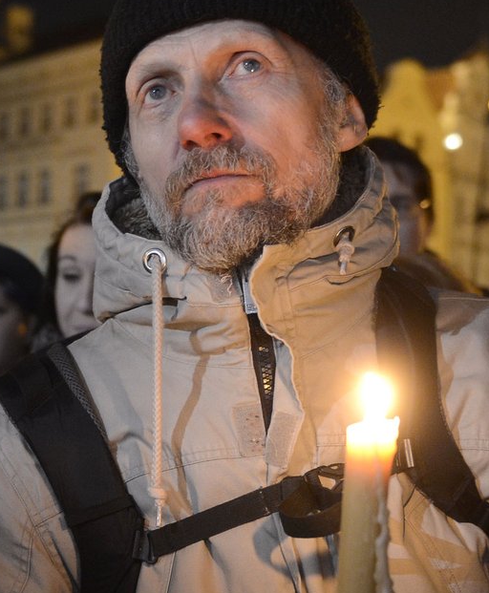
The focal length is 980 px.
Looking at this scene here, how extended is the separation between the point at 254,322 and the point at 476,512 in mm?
487

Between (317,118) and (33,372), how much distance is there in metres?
0.71

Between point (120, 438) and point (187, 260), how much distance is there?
12.7 inches

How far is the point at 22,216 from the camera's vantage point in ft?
149

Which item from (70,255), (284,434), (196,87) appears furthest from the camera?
(70,255)

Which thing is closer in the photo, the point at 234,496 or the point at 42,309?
the point at 234,496

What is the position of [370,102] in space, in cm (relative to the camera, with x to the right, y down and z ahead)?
(27, -41, 212)

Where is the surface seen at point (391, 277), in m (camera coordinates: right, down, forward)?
(0.29, -0.04, 1.92)

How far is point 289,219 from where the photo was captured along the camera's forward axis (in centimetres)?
171

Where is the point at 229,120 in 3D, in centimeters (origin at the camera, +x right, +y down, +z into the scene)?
(-3, -31, 178)

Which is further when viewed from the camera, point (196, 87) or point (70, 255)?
point (70, 255)

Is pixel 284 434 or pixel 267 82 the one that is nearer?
pixel 284 434

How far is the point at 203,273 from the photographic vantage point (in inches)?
65.9

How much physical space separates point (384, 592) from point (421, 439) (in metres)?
0.70

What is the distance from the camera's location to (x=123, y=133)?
213 centimetres

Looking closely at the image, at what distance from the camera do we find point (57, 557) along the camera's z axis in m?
1.55

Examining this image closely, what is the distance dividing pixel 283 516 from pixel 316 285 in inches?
16.1

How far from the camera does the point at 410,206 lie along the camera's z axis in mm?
3838

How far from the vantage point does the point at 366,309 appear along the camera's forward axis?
1781 mm

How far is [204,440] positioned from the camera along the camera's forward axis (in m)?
1.60

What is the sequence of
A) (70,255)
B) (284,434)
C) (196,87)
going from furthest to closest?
(70,255), (196,87), (284,434)

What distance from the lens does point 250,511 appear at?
150cm

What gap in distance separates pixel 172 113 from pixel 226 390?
1.82ft
